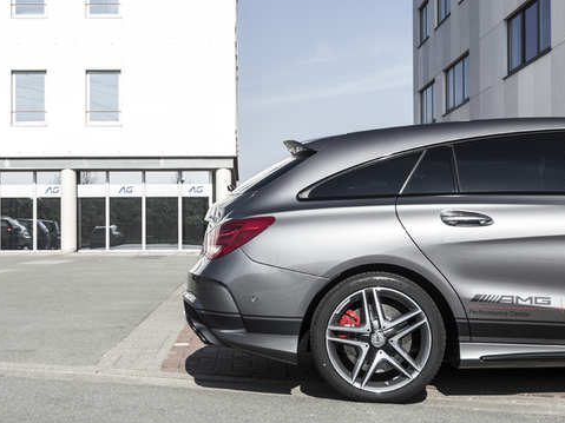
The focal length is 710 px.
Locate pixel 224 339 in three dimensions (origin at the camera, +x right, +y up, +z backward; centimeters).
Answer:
(-34, -75, -415)

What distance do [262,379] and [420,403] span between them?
114 cm

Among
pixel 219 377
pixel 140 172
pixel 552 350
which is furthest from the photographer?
pixel 140 172

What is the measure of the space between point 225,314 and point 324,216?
81cm

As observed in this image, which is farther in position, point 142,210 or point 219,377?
point 142,210

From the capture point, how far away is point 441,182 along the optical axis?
165 inches

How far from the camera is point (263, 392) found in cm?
440

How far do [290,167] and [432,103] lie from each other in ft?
76.7

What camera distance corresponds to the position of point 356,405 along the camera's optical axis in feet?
13.3

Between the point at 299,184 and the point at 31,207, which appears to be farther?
the point at 31,207

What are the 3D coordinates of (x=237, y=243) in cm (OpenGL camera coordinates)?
(-26, -19, -414)

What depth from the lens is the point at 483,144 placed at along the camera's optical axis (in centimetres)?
426

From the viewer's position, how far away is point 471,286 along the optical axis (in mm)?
3970

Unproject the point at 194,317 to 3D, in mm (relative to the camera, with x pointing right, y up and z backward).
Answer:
(-544, -654, -4372)

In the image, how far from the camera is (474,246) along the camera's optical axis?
3.97m

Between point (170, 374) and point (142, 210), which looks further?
point (142, 210)

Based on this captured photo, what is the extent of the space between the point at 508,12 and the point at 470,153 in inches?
590

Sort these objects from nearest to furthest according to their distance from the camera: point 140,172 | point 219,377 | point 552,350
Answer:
point 552,350 < point 219,377 < point 140,172

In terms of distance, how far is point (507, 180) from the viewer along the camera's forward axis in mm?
4157

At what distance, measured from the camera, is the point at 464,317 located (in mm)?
3970

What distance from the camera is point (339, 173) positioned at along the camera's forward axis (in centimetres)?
425

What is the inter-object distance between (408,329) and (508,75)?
15248 millimetres

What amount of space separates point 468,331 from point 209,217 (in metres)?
1.85
